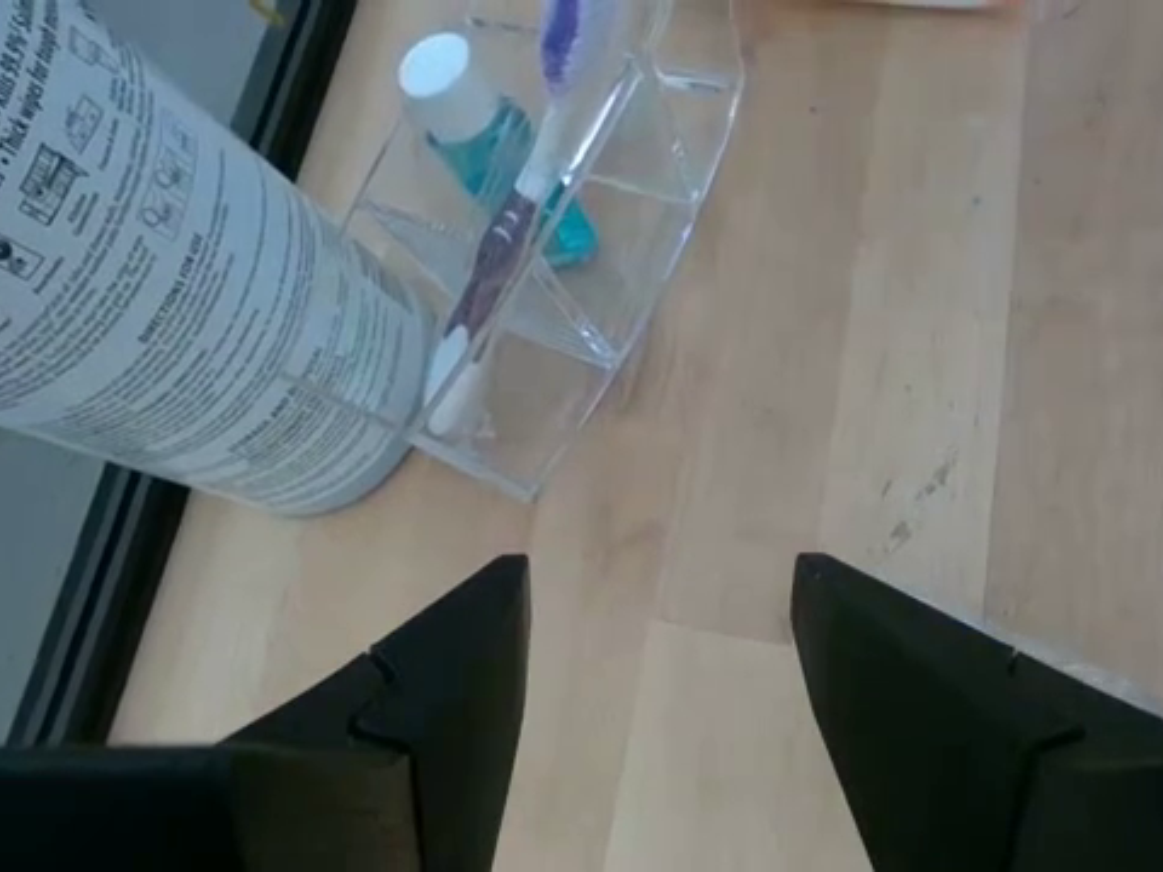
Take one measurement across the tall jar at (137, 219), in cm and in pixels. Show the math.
Real span ~ 9.7 cm
Endpoints: (68, 446), (177, 90)
Span in the image = sqrt((177 - 68)**2 + (446 - 90)**2) = 372 px
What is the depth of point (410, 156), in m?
0.343
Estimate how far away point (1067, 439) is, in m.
0.222
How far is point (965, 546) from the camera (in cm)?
22.3
